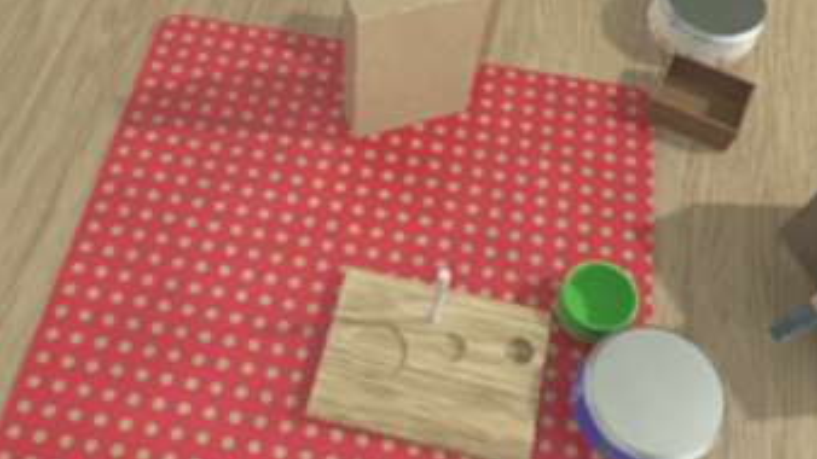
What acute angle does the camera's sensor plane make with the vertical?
61 deg
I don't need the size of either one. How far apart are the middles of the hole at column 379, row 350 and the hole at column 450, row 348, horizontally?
2 in
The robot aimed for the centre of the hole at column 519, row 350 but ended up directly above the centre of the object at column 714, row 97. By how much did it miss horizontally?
10 in
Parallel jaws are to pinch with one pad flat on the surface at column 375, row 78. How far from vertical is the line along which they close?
90 deg
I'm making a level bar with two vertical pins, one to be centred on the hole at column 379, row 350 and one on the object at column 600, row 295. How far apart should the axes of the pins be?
6 in
